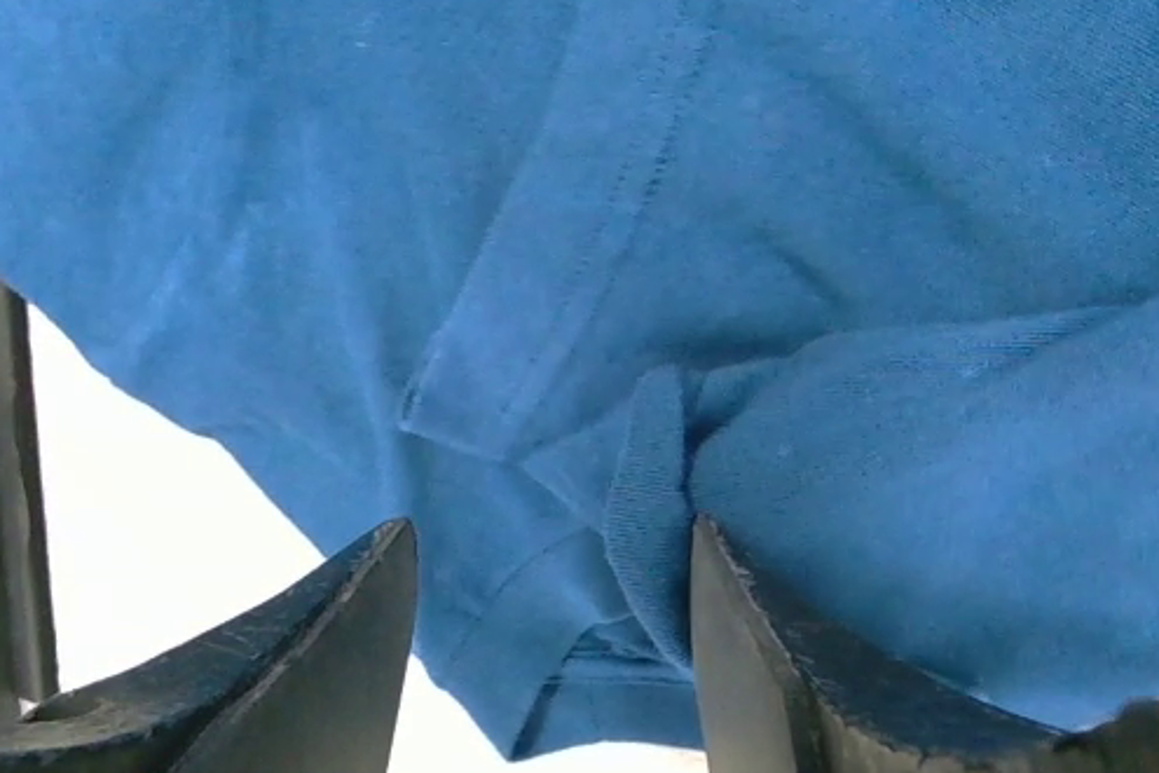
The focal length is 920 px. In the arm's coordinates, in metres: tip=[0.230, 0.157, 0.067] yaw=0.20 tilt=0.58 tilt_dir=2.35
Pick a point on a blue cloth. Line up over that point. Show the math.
Blue cloth: at (851, 216)
Spot straight below the gripper: (593, 484)
Offset right in the picture ≈ 0.038 m
Offset up in the picture ≈ 0.046 m
Picture right, in the arm's axes = (cos(yaw), sin(yaw)) = (cos(0.20), sin(0.20)) = (0.980, 0.199)
Picture up, in the arm's axes = (-sin(yaw), cos(yaw)) = (-0.199, 0.980)
Move = offset right × picture right + offset up × picture up = 0.038 × (0.980, 0.199) + 0.046 × (-0.199, 0.980) = (0.028, 0.053) m
Goal = tip + move = (0.230, 0.157) + (0.028, 0.053) = (0.258, 0.210) m
Distance to move = √(0.028² + 0.053²) = 0.060 m
Lined up to begin with (within 0.02 m)? 0.060 ≥ 0.02, so no
